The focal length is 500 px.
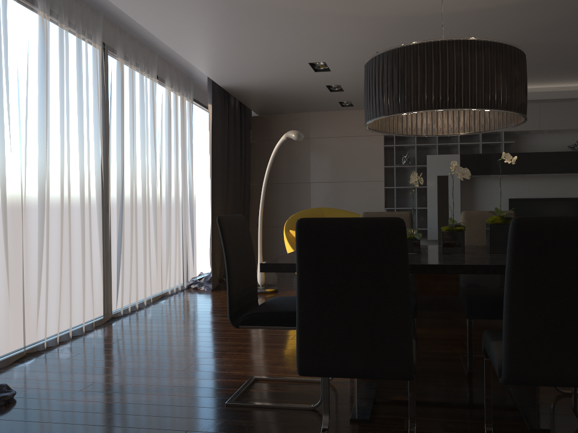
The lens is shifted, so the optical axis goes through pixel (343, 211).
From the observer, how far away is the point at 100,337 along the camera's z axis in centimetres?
388

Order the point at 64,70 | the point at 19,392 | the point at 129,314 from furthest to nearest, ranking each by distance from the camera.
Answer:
1. the point at 129,314
2. the point at 64,70
3. the point at 19,392

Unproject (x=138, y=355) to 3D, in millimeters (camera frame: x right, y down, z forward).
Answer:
(-1409, 987, 3401)

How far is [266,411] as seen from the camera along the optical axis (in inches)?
95.8

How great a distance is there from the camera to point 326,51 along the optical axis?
4.77m

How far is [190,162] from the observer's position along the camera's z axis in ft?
20.8

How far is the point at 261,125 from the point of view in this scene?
8.02 metres

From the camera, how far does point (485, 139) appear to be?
7.71 meters

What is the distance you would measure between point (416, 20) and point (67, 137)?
113 inches

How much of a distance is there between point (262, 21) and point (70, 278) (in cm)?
250

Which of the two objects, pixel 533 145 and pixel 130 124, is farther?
pixel 533 145

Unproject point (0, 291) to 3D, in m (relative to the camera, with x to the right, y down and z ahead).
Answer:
(-2.14, 0.50, 3.10)

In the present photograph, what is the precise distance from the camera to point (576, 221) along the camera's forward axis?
1529 mm

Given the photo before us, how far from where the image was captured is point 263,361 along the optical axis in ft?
10.6

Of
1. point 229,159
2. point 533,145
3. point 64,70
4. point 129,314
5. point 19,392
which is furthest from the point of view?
point 533,145

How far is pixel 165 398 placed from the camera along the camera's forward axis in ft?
8.58

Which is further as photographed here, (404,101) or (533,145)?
(533,145)

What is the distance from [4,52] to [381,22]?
2663 mm

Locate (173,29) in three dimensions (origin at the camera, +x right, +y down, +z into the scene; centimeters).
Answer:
(-142, -152, 413)

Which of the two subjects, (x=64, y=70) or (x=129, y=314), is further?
(x=129, y=314)

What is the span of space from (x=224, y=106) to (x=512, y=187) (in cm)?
445

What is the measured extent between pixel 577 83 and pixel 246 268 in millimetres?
6034

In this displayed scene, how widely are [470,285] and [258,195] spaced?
5.96 meters
